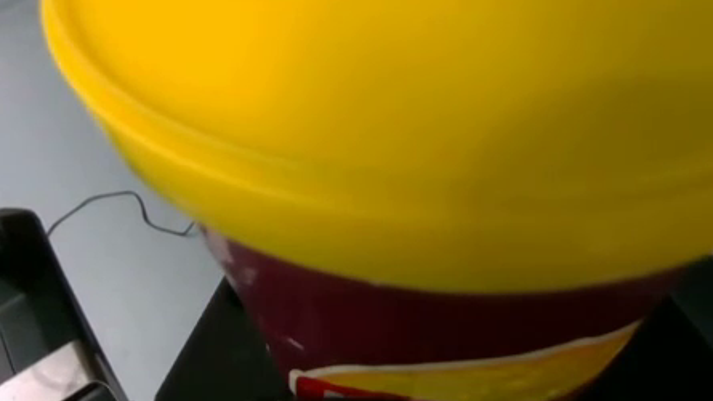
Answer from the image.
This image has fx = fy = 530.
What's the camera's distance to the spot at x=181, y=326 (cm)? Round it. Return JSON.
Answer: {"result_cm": 142}
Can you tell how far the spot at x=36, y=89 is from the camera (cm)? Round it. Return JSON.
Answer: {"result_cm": 203}
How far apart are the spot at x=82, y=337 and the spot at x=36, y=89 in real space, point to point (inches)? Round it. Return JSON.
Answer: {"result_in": 74}
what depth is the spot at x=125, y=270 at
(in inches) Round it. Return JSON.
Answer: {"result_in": 61}
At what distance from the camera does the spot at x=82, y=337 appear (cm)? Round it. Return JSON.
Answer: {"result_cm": 50}
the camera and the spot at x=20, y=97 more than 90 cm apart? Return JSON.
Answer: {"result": true}
